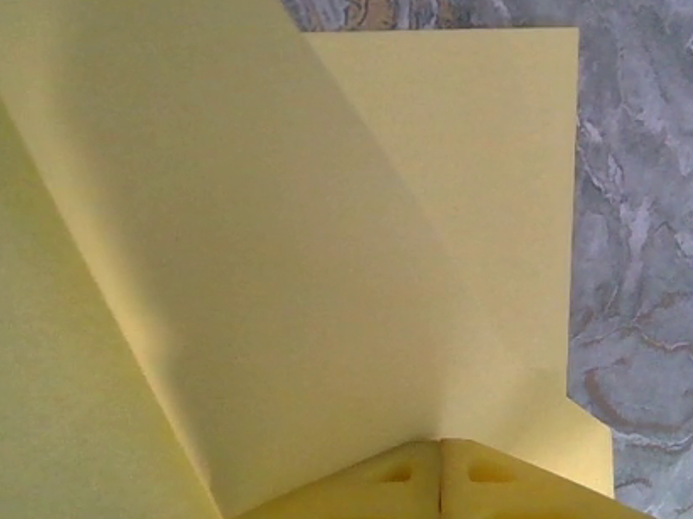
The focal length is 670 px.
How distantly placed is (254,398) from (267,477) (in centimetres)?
1.1

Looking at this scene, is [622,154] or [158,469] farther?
[622,154]

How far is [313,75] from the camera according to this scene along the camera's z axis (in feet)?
0.226

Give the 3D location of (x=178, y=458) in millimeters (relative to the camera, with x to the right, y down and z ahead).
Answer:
(-17, 21, 73)

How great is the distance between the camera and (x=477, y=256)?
0.088 metres

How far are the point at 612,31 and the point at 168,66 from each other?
6.8 centimetres

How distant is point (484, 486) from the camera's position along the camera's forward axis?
76 millimetres

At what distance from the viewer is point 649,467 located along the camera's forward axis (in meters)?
0.135

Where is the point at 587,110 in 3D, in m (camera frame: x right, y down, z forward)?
(0.037, -0.023, 0.096)

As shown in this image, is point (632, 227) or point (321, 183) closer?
point (321, 183)

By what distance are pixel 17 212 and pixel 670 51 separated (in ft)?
0.325

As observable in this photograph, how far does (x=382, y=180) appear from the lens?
7.7cm

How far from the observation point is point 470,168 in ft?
0.276

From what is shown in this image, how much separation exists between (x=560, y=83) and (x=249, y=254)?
0.168ft

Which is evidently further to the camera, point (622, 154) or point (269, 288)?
point (622, 154)

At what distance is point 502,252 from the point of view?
9.1cm

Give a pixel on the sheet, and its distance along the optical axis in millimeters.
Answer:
(266, 262), 71 millimeters

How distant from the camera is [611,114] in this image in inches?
3.93
